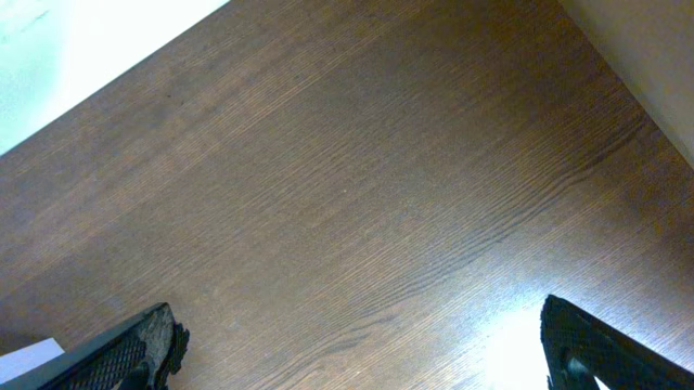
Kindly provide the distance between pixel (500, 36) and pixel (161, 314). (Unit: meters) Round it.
0.46 m
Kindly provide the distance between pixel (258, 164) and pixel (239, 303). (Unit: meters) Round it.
0.16 m
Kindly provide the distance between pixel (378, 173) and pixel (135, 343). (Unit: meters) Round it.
0.35 m
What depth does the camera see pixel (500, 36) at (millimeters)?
413 mm
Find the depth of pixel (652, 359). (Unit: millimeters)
65 mm
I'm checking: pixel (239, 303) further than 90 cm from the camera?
no
